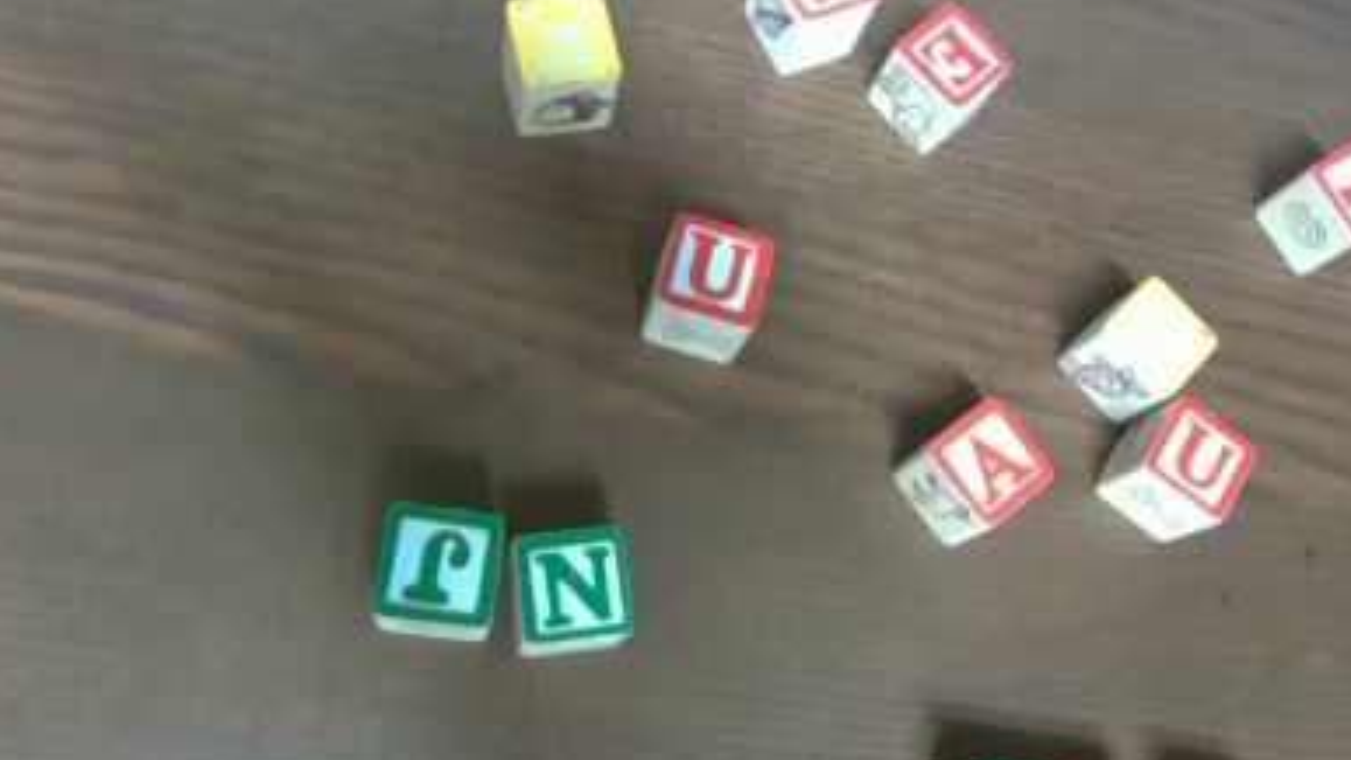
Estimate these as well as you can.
If every pixel's y were replaced by height minus y, which side would the red-lettered cube seen at 981,471 land on, left or right? Answer: right
Imagine a barrier running down the right edge of the frame. Which would be nearer to it sideways, the skewed yellow cube seen at 561,50 or the red-lettered cube seen at 981,471? Answer: the red-lettered cube
